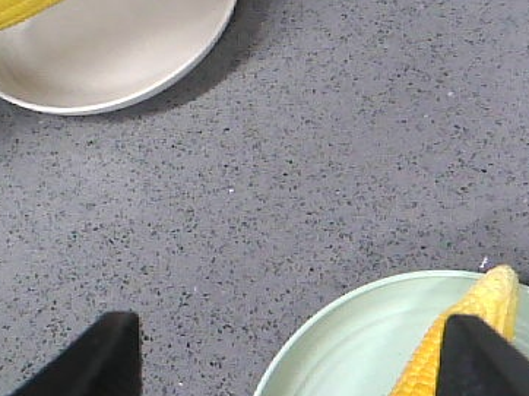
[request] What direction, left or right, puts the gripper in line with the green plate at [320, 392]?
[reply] right
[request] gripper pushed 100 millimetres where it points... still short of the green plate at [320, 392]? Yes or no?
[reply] yes
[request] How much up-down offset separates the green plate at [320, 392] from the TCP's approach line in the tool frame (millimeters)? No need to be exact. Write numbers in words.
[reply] one hundred fifty-one millimetres down
